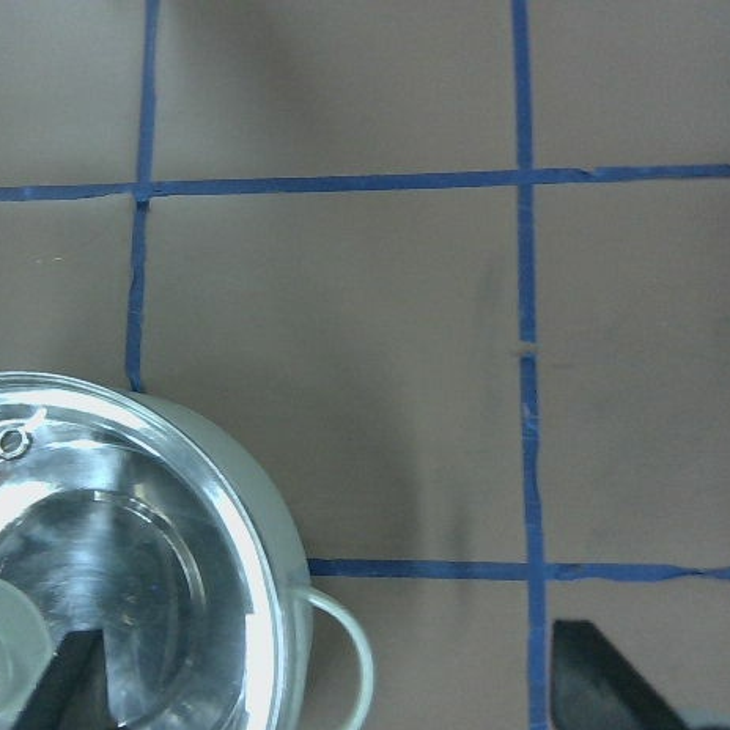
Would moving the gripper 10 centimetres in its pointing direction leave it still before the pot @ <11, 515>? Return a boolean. True
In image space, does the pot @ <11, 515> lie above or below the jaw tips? The pot @ <11, 515> appears above the jaw tips in the photo.
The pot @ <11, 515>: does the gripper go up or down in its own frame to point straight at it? Move the gripper down.
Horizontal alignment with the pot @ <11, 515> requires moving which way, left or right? It's left for the pot @ <11, 515>.
